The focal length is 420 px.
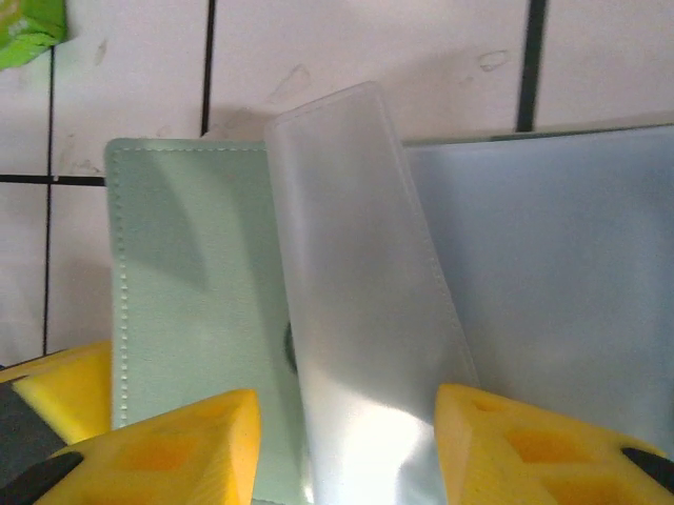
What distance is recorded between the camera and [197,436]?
0.229 feet

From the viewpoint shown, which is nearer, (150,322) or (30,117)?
(150,322)

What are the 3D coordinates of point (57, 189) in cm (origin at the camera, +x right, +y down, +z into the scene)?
(-12.6, -3.0, 18.6)

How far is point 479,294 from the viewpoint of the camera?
3.56 inches

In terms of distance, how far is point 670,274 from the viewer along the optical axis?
0.078 metres

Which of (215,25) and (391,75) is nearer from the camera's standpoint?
(391,75)

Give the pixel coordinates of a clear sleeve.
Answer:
[358,262]

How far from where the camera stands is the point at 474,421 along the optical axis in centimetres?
7.1

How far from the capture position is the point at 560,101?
0.087 meters

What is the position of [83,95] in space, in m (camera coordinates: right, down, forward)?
(-0.107, -0.068, 0.174)

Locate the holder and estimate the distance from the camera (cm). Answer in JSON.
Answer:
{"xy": [190, 273], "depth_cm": 11.3}

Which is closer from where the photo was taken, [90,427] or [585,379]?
[585,379]

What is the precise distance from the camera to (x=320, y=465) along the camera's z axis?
0.099m

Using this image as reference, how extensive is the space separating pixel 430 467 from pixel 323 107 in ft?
0.291

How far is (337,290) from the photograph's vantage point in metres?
0.094

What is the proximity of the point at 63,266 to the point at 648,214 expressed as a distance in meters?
0.212

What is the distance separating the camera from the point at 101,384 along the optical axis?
0.126m

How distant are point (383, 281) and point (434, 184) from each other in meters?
0.026
